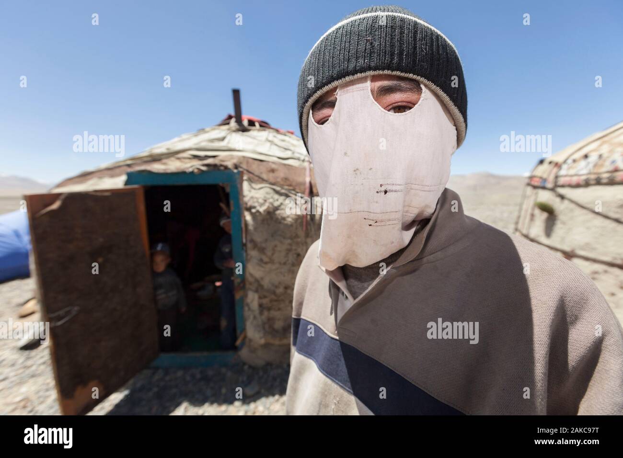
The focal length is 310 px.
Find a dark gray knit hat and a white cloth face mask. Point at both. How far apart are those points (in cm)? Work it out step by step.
Dark gray knit hat: pixel (385, 55), depth ≈ 40.3 cm
White cloth face mask: pixel (377, 172), depth ≈ 39.5 cm
Offset across the image ≈ 15.3 cm
Depth offset = 40.3 - 39.5 = 0.8 cm
Total distance = √(offset across the image² + depth offset²) = √(15.3² + 0.8²) = 15.3 cm
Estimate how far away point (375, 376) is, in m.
0.405
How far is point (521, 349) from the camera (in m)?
0.360
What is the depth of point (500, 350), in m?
0.367
